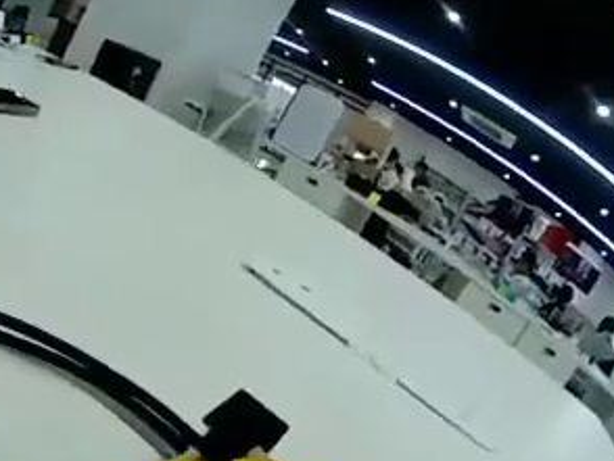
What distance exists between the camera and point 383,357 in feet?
1.303

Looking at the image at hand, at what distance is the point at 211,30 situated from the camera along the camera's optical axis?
9.052 feet

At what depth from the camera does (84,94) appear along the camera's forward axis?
79.7 centimetres

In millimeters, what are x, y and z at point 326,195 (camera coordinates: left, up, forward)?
(-110, 191, 2393)

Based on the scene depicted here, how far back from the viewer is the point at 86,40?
8.841 ft

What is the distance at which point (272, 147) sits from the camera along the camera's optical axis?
2541 mm

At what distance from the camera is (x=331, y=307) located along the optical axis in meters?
0.437

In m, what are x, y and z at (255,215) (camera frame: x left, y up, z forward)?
(0.072, 0.020, 0.619)

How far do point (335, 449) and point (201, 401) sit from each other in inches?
3.31

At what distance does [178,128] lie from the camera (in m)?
1.034

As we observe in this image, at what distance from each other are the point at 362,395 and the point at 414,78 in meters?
5.495

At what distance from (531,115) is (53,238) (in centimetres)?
541.8

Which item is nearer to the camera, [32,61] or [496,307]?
[32,61]

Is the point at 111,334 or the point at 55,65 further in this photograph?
the point at 55,65

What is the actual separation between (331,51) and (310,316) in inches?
217.06

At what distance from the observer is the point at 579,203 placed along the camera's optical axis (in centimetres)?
516.2

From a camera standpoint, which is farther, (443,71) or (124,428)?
(443,71)

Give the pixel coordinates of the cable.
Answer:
(42,343)
